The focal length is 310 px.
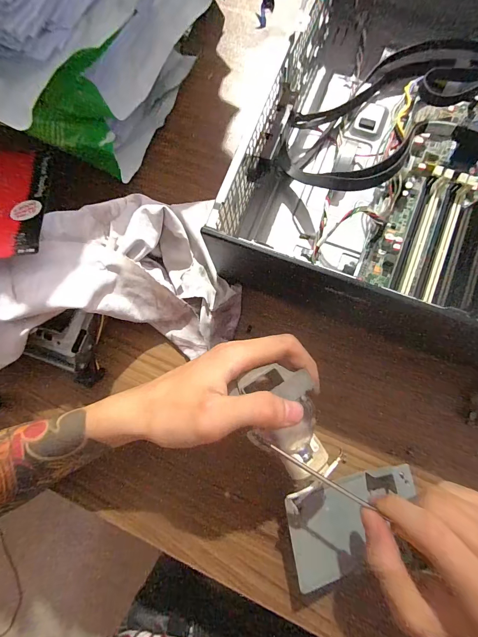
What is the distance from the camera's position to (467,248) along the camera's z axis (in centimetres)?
27.4

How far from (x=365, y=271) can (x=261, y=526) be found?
0.240 m

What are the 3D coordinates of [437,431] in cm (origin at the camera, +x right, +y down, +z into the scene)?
(17.0, 9.8, 26.8)

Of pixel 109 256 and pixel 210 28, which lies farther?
pixel 210 28

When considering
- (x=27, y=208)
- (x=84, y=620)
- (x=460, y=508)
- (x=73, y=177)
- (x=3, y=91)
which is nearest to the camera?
(x=460, y=508)

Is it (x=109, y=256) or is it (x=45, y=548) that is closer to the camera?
(x=109, y=256)

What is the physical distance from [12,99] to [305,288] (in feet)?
0.837

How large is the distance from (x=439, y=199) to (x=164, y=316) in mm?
272

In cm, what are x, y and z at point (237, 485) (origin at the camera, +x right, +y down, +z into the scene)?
(-0.2, 14.6, 27.2)

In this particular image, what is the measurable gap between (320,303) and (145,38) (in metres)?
0.274

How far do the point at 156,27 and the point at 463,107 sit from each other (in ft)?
0.980

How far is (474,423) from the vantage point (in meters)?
0.263

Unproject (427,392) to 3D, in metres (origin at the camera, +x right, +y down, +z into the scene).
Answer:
(0.161, 0.064, 0.267)

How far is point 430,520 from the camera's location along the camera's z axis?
171 mm

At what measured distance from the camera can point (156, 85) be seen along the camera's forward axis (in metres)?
0.293

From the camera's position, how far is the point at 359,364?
0.278 m

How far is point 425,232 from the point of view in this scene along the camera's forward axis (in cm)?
28.2

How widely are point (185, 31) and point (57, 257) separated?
24.3cm

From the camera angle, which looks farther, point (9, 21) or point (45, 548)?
point (45, 548)

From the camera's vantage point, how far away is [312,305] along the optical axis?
0.936 ft

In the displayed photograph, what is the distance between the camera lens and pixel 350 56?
32.9cm

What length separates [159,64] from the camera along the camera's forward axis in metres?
0.287

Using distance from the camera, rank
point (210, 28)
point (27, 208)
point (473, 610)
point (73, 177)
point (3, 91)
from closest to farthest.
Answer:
1. point (473, 610)
2. point (3, 91)
3. point (27, 208)
4. point (73, 177)
5. point (210, 28)
